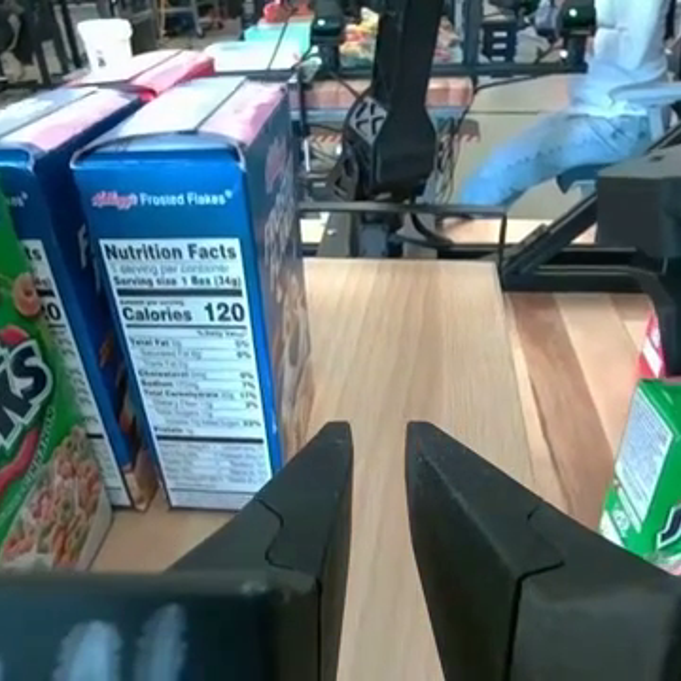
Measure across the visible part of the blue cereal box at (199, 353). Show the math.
Actual span ≈ 12.8 cm
Opposite edges: (177, 88), (213, 507)
Span in pixels = √((213 − 177)² + (507 − 88)²) = 421 px
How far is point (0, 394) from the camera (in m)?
0.144
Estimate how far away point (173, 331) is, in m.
0.163
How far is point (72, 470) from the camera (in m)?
0.176
